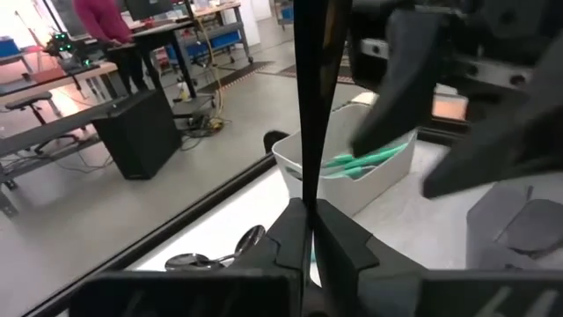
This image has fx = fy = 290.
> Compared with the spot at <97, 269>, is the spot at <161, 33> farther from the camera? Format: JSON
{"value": true}
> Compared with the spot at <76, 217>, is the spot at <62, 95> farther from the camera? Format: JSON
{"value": true}
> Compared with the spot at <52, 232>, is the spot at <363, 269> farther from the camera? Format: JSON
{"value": false}
